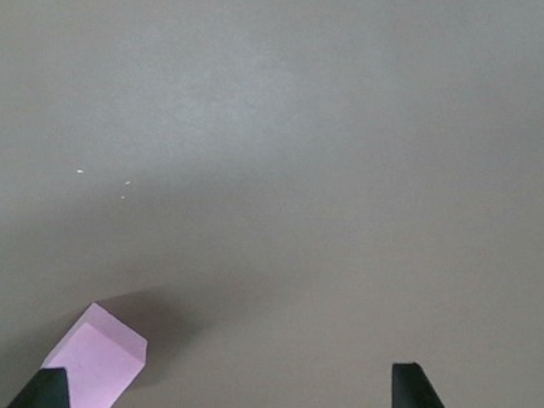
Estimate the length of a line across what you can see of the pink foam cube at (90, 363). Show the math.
Real size ≈ 6.2 cm
Edges: (61, 339), (124, 390)
Size in the image = √((124 - 61)² + (390 - 339)²) = 81 px
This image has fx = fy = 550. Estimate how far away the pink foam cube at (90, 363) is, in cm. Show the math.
Distance from the camera = focal length × real size / size in the image = 550 × 6.2 / 81 = 42.1 cm
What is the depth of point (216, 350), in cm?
49.5
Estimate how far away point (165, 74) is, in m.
0.482
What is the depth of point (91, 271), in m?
0.473
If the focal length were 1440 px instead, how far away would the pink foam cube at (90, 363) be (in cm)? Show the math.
Distance from the camera = focal length × real size / size in the image = 1440 × 6.2 / 81 = 110.2 cm
